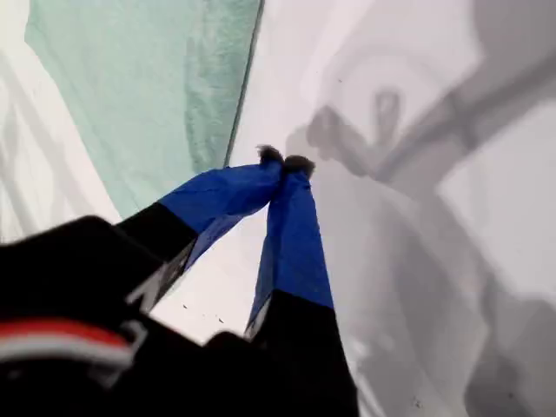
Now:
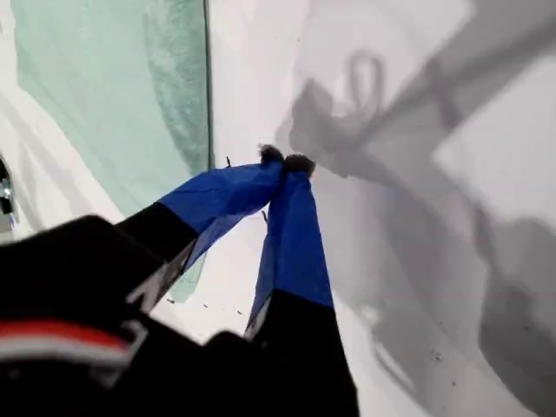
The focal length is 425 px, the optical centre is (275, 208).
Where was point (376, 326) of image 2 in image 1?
[364, 361]
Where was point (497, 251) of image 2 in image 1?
[498, 321]
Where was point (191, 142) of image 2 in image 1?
[208, 149]
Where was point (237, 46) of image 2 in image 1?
[277, 69]
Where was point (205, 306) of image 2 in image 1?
[185, 307]
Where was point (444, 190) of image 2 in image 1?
[459, 255]
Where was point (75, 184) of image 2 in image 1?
[64, 157]
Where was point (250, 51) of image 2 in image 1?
[290, 78]
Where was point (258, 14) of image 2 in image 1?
[306, 45]
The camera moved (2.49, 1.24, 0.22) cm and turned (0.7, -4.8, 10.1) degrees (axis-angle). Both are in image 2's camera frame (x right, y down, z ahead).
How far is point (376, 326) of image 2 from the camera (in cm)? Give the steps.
In image 1: (364, 361)
Lens distortion: small
Corrected for the turn = (364, 361) rotated by (-0.7, 4.8, -10.1) degrees = (429, 349)
Disparity in x = 429 - 376 = 53 px
Pixels from centre = 429 - 275 = 154 px
Depth = (focal length * move right - pixels from centre * move ahead) / disparity = (425 * 2.49 - 154 * 0.22) / 53 = (1058.25 - 33.88) / 53 = 1024.37 / 53 = 19.3 cm
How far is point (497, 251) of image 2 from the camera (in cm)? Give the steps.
In image 1: (498, 321)
Lens distortion: small
Corrected for the turn = (498, 321) rotated by (-0.7, 4.8, -10.1) degrees = (564, 286)
Disparity in x = 564 - 497 = 67 px
Pixels from centre = 564 - 275 = 289 px
Depth = (focal length * move right - pixels from centre * move ahead) / disparity = (425 * 2.49 - 289 * 0.22) / 67 = (1058.25 - 63.58) / 67 = 994.67 / 67 = 14.8 cm
